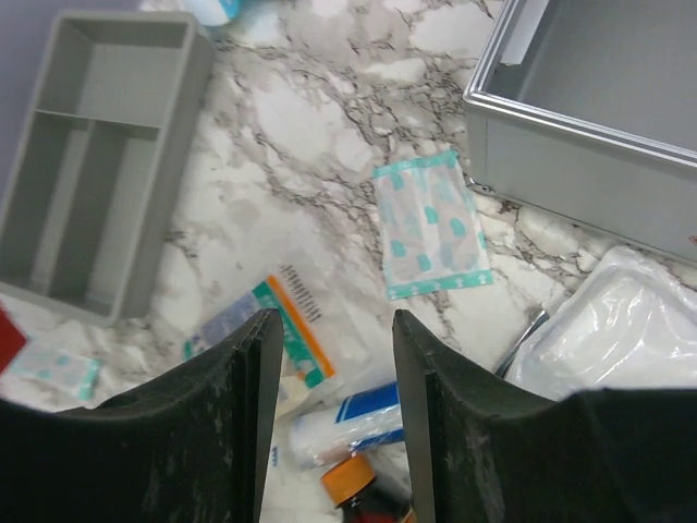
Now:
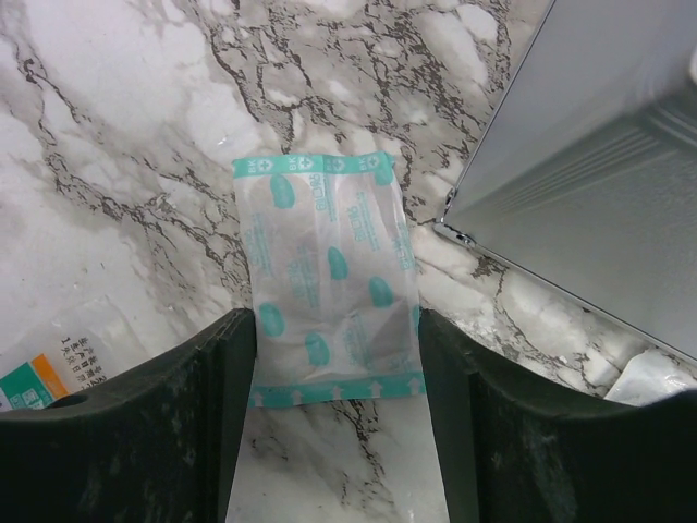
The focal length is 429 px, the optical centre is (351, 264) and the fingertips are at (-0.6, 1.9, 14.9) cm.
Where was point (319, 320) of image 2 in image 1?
[423, 246]
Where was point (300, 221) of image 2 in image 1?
[407, 195]
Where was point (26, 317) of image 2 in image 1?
[262, 258]
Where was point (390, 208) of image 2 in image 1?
[457, 180]
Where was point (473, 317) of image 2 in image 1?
[501, 237]
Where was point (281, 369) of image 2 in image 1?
[404, 275]
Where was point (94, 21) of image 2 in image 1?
[287, 109]
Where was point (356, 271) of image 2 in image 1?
[442, 217]
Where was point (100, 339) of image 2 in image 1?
[298, 266]
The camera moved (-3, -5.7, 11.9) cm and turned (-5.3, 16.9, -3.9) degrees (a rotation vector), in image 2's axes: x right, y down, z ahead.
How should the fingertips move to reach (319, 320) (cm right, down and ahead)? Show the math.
Match in image 1: (423, 246)
Lens distortion: small
Corrected for the turn = (423, 246) rotated by (5.3, -16.9, 3.9) degrees = (298, 207)
Shift in y = 207 − 320 = -113 px
Pixels from centre = 207 − 264 = -57 px
Depth = (focal length × move down − pixels from centre × move ahead) ÷ shift = (429 × (-5.7) − (-57) × 11.9) ÷ (-113) = (-2445.3 − (-678.3)) ÷ (-113) = -1767 ÷ (-113) = 15.6 cm
Right of the camera = (x − centre x) × depth ÷ focal length = (319 − 351) × 15.6 ÷ 429 = -1.2 cm
Down from the camera = (y − centre y) × depth ÷ focal length = (320 − 264) × 15.6 ÷ 429 = 2.0 cm
From the fingertips = (right, down, depth) − fingertips = (-1.2, 2.0, 15.6) − (-0.6, 1.9, 14.9) = (-0.6, 0.1, 0.7) cm
Would the fingertips close on that exact spot? yes
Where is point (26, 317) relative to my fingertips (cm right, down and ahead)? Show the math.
Match in image 1: (262, 258)
Lens distortion: small
Corrected for the turn = (262, 258) rotated by (5.3, -16.9, 3.9) degrees = (118, 203)
Shift in y = 203 − 317 = -114 px
Pixels from centre = 203 − 264 = -61 px
Depth = (focal length × move down − pixels from centre × move ahead) ÷ shift = (429 × (-5.7) − (-61) × 11.9) ÷ (-114) = (-2445.3 − (-725.9)) ÷ (-114) = -1719.4 ÷ (-114) = 15.1 cm
Right of the camera ≈ -11.7 cm
Down from the camera ≈ 1.9 cm
From the fingertips = (right, down, depth) − fingertips = (-11.7, 1.9, 15.1) − (-0.6, 1.9, 14.9) = (-11.1, 0.0, 0.2) cm
Would the fingertips close on that exact spot? no
